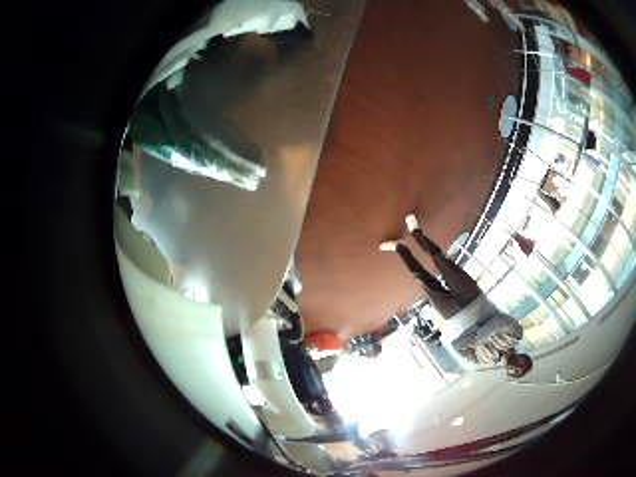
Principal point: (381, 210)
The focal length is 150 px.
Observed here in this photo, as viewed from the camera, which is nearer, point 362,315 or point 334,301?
point 334,301

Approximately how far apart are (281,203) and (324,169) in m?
0.84

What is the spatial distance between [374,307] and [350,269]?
1586 mm

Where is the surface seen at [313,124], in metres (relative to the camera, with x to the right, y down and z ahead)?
(-0.036, -0.044, 0.066)

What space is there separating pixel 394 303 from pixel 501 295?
256.0cm

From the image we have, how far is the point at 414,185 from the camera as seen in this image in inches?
50.00

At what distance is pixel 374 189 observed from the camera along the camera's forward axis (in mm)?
1093

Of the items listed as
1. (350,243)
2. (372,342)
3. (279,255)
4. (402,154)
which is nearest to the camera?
(279,255)

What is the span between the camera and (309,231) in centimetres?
101.2

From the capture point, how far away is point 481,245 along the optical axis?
8.433 ft

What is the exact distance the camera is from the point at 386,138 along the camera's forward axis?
0.91 m

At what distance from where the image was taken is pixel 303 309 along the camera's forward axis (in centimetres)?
151.7

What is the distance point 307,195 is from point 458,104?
4.715 feet

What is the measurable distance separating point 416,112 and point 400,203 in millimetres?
745

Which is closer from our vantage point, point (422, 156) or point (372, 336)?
point (422, 156)

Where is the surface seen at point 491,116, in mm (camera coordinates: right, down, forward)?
(1244, -1062, 1254)

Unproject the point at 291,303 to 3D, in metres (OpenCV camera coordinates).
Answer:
(-0.392, 0.402, 0.511)

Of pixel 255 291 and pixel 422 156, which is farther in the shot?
pixel 422 156

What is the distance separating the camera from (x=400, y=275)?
2149 mm

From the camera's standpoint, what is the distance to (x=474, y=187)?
1.83m

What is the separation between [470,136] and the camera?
1264mm

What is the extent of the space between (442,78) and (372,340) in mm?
6293

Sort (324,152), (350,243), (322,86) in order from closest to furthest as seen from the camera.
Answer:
(322,86)
(324,152)
(350,243)
